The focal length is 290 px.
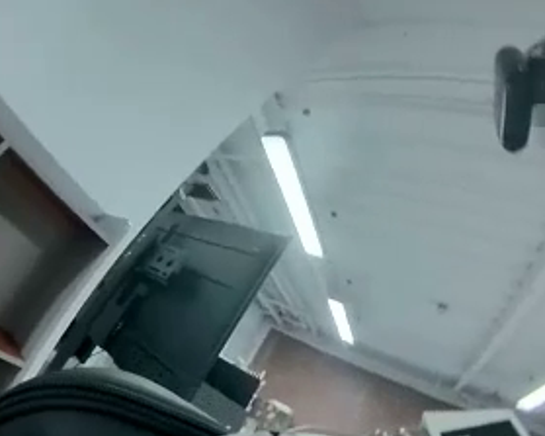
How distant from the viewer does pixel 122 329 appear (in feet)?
3.316

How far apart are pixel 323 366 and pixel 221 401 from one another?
317.8 cm

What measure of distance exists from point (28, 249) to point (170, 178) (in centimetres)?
38.7

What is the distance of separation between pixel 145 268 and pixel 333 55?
62.85 inches

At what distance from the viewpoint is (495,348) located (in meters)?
2.561

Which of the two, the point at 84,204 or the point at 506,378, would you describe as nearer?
the point at 84,204

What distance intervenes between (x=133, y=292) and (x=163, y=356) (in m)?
0.369

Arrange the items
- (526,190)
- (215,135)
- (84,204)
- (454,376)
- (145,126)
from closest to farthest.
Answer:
(84,204)
(145,126)
(215,135)
(526,190)
(454,376)

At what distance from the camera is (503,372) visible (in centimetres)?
298.7

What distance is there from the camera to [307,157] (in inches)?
97.37

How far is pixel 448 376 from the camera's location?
4023 mm

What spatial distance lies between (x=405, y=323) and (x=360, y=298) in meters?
0.709

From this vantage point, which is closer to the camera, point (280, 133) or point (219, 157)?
point (280, 133)

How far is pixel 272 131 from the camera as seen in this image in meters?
1.895

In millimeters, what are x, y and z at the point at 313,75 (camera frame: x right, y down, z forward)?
(263, -939, 1917)

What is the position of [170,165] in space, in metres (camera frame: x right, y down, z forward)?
(-0.263, -0.144, 0.767)

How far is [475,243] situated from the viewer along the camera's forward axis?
6.863ft

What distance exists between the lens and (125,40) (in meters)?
0.609

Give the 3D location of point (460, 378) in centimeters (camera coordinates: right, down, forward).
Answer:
(303.3, 238.6, 373.6)

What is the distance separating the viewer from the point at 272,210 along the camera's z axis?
323.3 centimetres

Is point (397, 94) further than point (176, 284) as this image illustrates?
Yes

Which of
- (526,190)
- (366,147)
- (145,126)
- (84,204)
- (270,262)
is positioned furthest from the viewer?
(366,147)

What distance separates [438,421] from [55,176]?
70.1 cm
